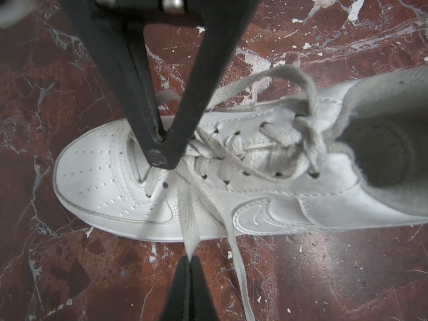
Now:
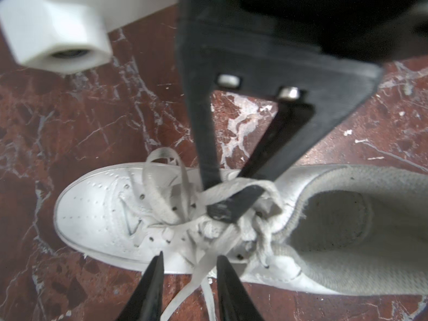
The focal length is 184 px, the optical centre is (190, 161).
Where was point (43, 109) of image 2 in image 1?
[43, 81]
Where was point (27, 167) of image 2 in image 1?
[25, 142]
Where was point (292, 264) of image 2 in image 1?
[349, 166]
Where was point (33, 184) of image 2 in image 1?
[32, 160]
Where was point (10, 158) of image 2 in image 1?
[7, 134]
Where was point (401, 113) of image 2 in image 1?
[426, 58]
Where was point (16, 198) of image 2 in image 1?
[12, 176]
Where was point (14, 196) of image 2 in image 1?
[11, 173]
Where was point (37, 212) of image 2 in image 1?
[35, 189]
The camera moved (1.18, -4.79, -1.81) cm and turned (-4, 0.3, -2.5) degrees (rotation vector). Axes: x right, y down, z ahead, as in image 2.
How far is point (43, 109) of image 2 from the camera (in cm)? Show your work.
In image 1: (43, 81)
Lens distortion: small, but non-square pixels can throw off triangulation
Depth by eye ≈ 21.7 cm
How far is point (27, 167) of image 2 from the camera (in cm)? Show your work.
In image 1: (25, 142)
Lens distortion: small
With the camera's turn undone = (25, 142) rotated by (4, -0.3, 2.5) degrees = (23, 121)
Disparity in y = 121 − 167 = -46 px
Pixels from centre = 121 − 161 = -40 px
Depth = (focal length × move down − pixels from centre × move ahead) / disparity = (184 × (-4.79) − (-40) × (-1.81)) / (-46) = (-881.36 − 72.4) / (-46) = -953.76 / (-46) = 20.7 cm
